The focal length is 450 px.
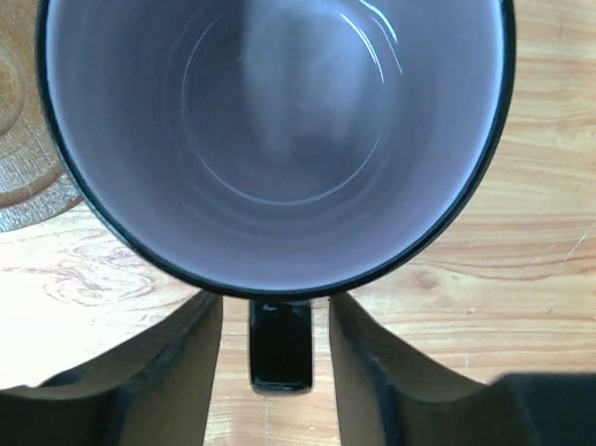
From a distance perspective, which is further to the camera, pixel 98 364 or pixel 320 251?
pixel 320 251

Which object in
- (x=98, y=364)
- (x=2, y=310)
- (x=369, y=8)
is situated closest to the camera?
(x=98, y=364)

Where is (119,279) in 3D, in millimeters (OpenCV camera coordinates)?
(-75, 24, 185)

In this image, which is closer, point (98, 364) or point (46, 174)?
point (98, 364)

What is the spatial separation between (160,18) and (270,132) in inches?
2.18

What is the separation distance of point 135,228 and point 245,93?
87mm

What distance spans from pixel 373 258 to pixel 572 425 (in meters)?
0.061

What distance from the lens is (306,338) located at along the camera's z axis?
0.113 metres

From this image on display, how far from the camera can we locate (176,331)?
0.331ft

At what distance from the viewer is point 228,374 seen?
0.638 ft

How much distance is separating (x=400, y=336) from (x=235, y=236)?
11.3 cm

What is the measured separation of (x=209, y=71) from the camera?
15.4 cm

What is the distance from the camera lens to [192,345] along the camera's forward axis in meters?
0.101

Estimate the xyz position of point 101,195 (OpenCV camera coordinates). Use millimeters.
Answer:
(-39, -5, 88)

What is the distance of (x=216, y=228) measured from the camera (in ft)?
0.369

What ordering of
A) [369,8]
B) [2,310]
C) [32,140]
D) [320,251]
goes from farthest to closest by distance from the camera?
1. [2,310]
2. [32,140]
3. [369,8]
4. [320,251]

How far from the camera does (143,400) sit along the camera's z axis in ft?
0.225

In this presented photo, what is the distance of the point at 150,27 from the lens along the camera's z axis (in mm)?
117

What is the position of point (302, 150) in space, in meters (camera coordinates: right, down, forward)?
(0.001, -0.026, 0.164)

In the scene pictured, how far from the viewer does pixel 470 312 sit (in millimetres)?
195

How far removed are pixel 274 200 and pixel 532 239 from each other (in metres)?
0.114

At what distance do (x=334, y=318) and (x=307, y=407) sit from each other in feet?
0.308

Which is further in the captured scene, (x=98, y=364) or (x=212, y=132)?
(x=212, y=132)
